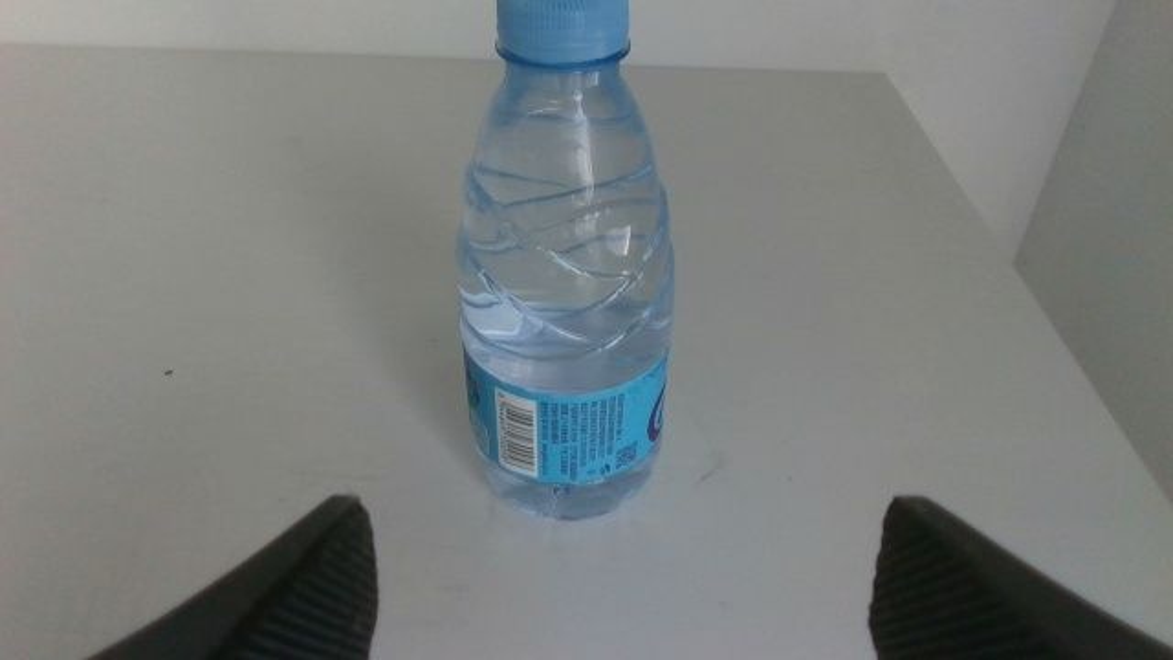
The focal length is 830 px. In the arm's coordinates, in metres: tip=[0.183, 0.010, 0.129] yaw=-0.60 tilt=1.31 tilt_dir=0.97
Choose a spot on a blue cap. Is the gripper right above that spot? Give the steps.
Blue cap: at (552, 30)
Where the gripper would land: below the image
Gap right in the image ~ -0.016 m
Gap up in the image ~ 0.116 m
Image right, in the arm's axes = (cos(yaw), sin(yaw)) = (cos(-0.60), sin(-0.60)) = (0.825, -0.565)
Image up, in the arm's axes = (-sin(yaw), cos(yaw)) = (0.565, 0.825)
Move = gap right * image right + gap up * image up = -0.016 * (0.825, -0.565) + 0.116 * (0.565, 0.825) = (0.052, 0.105) m
Goal = tip + move = (0.183, 0.010) + (0.052, 0.105) = (0.235, 0.115) m
Distance to move = sqrt(0.052**2 + 0.105**2) = 0.117 m
Lined up (within 0.02 m)? 0.117 >= 0.02, so no
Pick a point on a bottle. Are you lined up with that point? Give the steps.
Bottle: at (563, 246)
Where the gripper would land: below the image
Gap right in the image ~ -0.013 m
Gap up in the image ~ 0.111 m
Image right, in the arm's axes = (cos(yaw), sin(yaw)) = (cos(-0.60), sin(-0.60)) = (0.825, -0.565)
Image up, in the arm's axes = (-sin(yaw), cos(yaw)) = (0.565, 0.825)
Move = gap right * image right + gap up * image up = -0.013 * (0.825, -0.565) + 0.111 * (0.565, 0.825) = (0.052, 0.099) m
Goal = tip + move = (0.183, 0.010) + (0.052, 0.099) = (0.235, 0.109) m
Distance to move = sqrt(0.052**2 + 0.099**2) = 0.112 m
Lined up (within 0.02 m)? 0.112 >= 0.02, so no
